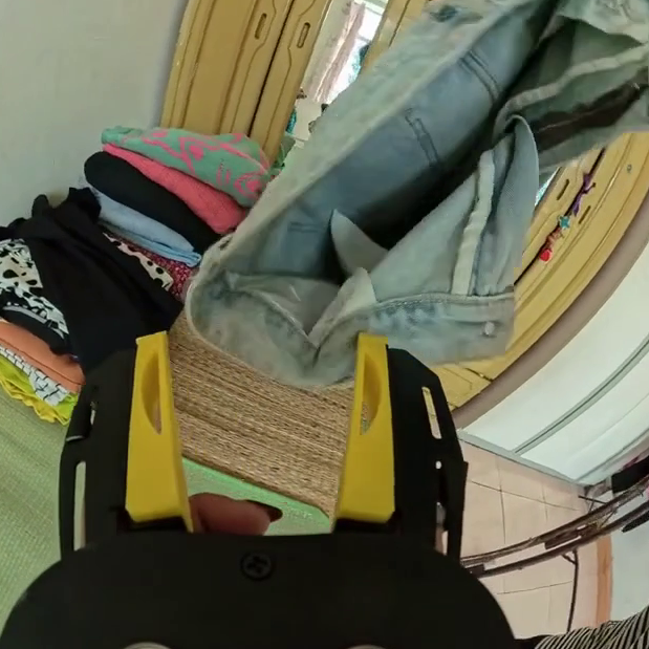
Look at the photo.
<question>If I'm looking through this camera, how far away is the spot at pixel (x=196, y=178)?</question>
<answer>583 mm</answer>
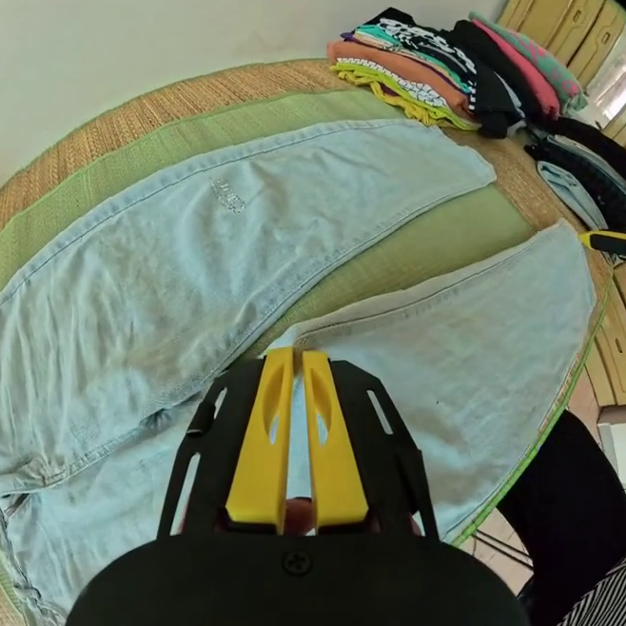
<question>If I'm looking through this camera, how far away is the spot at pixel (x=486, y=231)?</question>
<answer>425 mm</answer>
